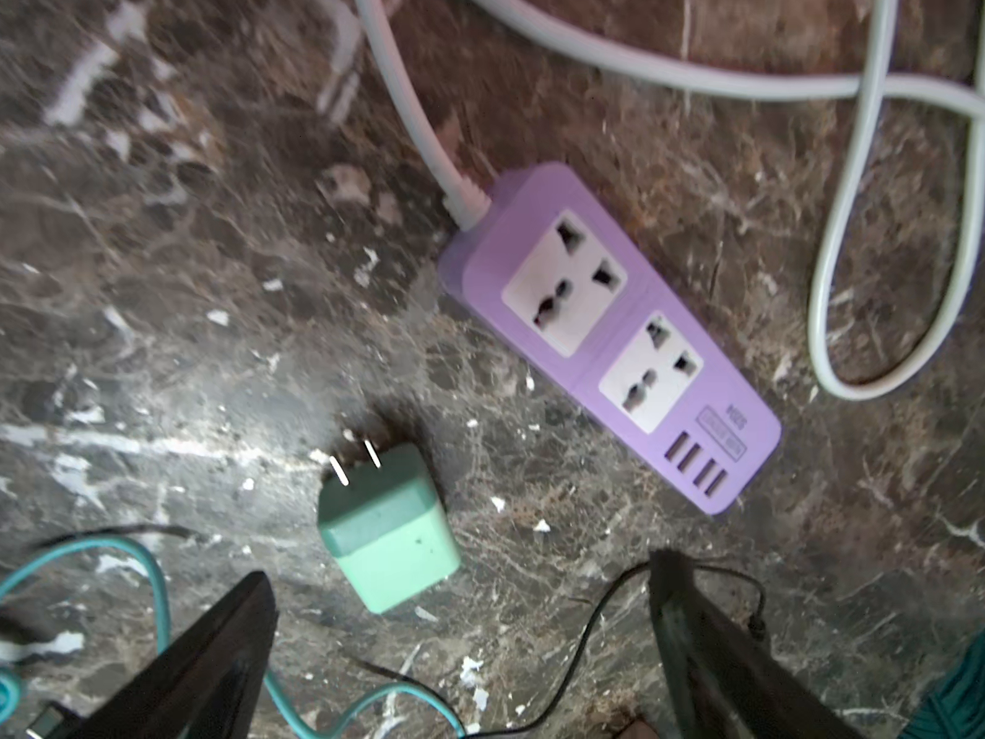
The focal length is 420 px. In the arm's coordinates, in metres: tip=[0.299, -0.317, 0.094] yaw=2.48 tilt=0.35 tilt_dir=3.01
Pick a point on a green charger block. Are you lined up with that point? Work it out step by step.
Green charger block: pixel (381, 518)
Going straight down, the gripper lands at: (404, 439)
Gap right in the picture: about -0.011 m
Gap up in the picture: about -0.016 m
Picture right, in the arm's axes = (cos(yaw), sin(yaw)) = (cos(2.48), sin(2.48)) = (-0.789, 0.614)
Picture up, in the arm's axes = (-sin(yaw), cos(yaw)) = (-0.614, -0.789)
Move = gap right * picture right + gap up * picture up = -0.011 * (-0.789, 0.614) + (-0.016) * (-0.614, -0.789) = (0.019, 0.006) m
Goal = tip + move = (0.299, -0.317) + (0.019, 0.006) = (0.318, -0.311) m
Length of the move = sqrt(0.019^2 + 0.006^2) = 0.01992 m
Lined up (within 0.02 m)? 0.01992 < 0.02, so yes
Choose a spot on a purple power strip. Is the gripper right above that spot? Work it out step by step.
Purple power strip: pixel (715, 438)
Going straight down, the gripper lands at: (404, 439)
Gap right in the picture: about 0.124 m
Gap up in the picture: about -0.005 m
Picture right, in the arm's axes = (cos(yaw), sin(yaw)) = (cos(2.48), sin(2.48)) = (-0.789, 0.614)
Picture up, in the arm's axes = (-sin(yaw), cos(yaw)) = (-0.614, -0.789)
Move = gap right * picture right + gap up * picture up = 0.124 * (-0.789, 0.614) + (-0.005) * (-0.614, -0.789) = (-0.095, 0.080) m
Goal = tip + move = (0.299, -0.317) + (-0.095, 0.080) = (0.204, -0.237) m
Length of the move = sqrt((-0.095)^2 + 0.080^2) = 0.124 m
Lined up (within 0.02 m)? 0.124 >= 0.02, so no
